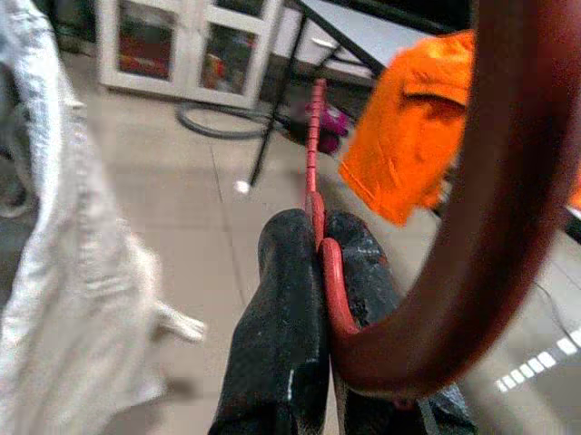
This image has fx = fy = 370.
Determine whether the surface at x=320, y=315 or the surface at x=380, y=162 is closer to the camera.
the surface at x=320, y=315
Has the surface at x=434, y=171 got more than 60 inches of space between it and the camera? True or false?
false
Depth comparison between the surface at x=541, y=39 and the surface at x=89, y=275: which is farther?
the surface at x=89, y=275
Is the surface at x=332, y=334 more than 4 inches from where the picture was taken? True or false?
false
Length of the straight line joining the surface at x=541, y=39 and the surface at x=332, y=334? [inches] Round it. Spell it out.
two inches
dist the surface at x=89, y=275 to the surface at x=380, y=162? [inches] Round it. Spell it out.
twenty inches
